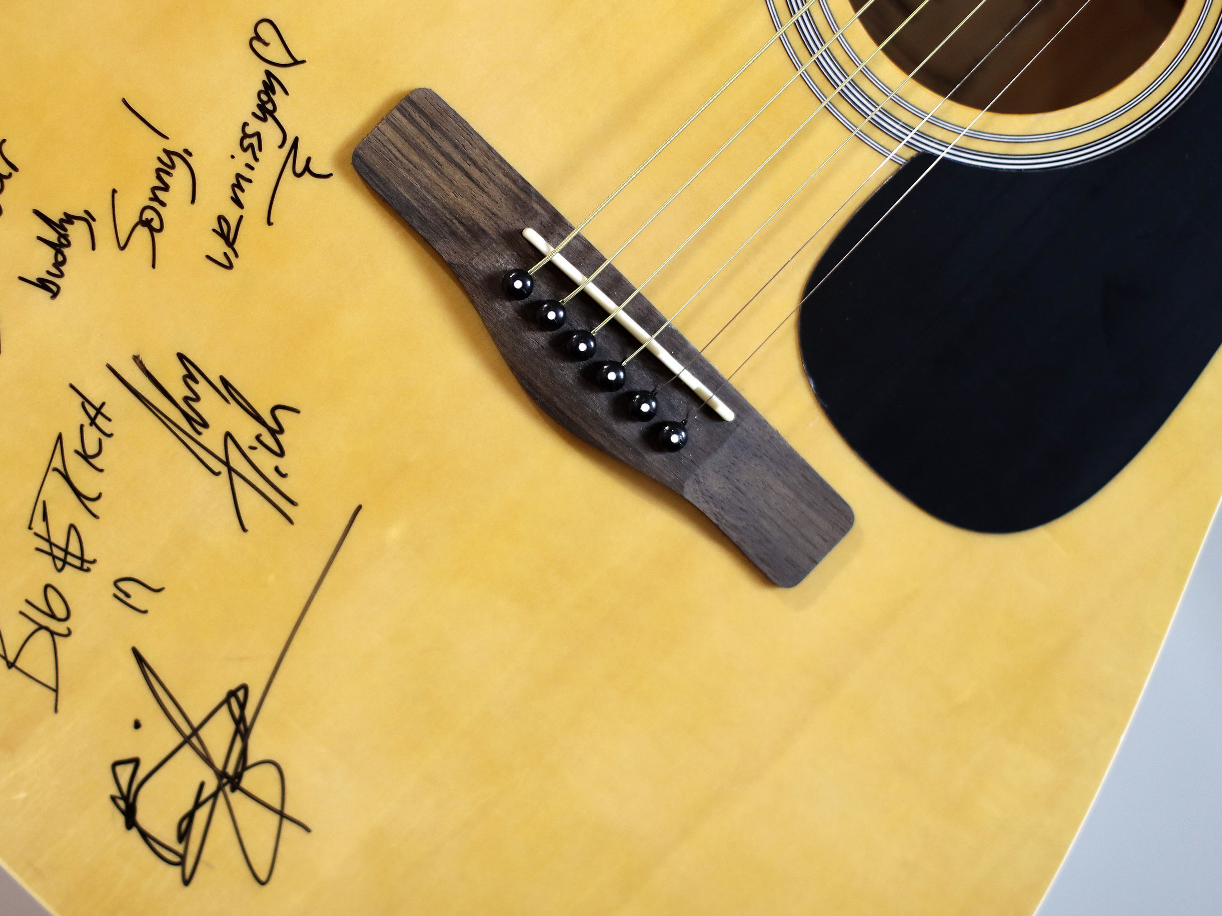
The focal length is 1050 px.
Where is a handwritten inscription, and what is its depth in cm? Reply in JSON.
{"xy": [211, 769], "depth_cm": 25.5}
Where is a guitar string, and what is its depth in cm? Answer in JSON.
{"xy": [947, 151], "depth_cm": 29.4}
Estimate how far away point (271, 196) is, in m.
0.27
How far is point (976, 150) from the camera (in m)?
0.29
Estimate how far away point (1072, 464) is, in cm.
29.0
